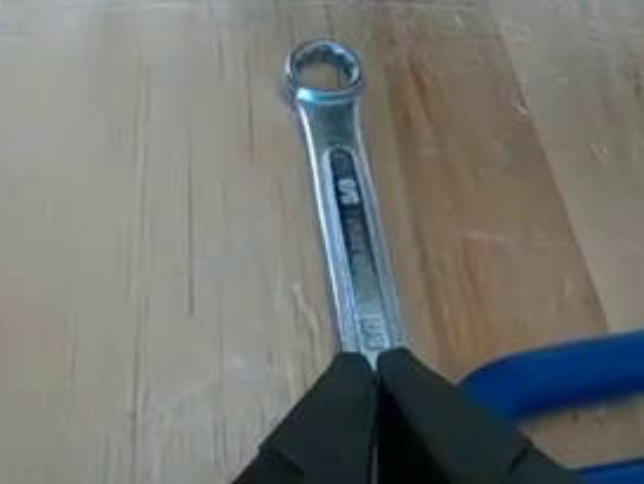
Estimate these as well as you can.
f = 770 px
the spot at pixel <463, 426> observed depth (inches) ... 3.1
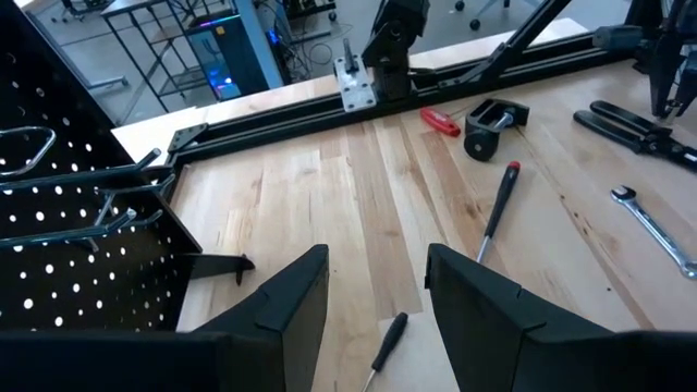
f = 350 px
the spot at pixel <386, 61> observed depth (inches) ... 19.7
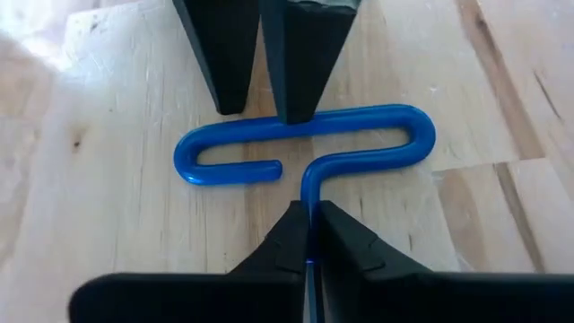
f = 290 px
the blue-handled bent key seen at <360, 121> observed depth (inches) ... 4.2
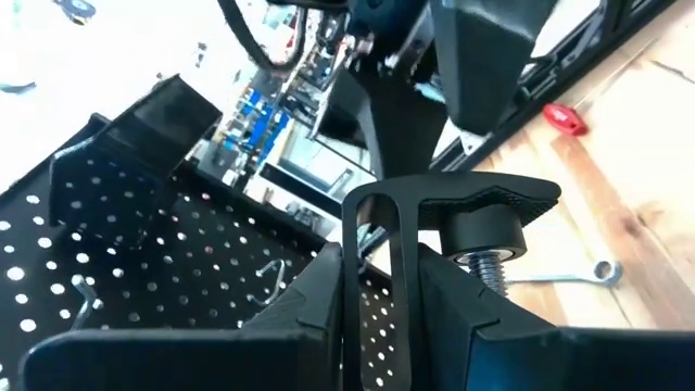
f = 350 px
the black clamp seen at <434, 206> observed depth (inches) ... 3.9
